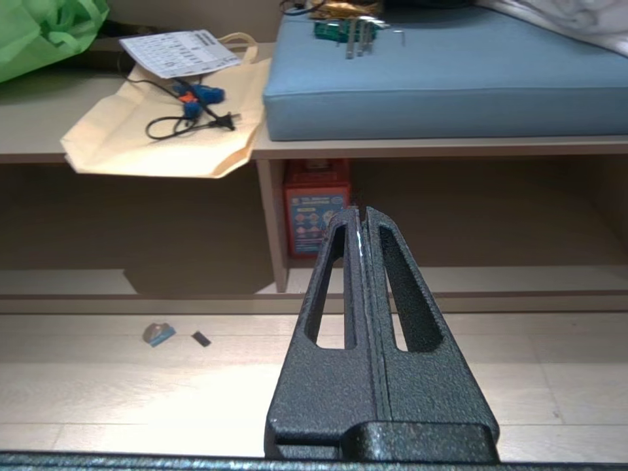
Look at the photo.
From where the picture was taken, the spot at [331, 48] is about 72.9 cm away.
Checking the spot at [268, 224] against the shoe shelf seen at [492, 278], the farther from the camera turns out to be the shoe shelf seen at [492, 278].
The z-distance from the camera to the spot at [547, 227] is 101.4 cm.
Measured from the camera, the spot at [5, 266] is 100.9 cm away.
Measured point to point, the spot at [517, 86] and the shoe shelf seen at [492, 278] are 43.3 cm apart.
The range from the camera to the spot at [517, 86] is 63.3 cm.
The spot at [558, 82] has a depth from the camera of 63.2 cm.
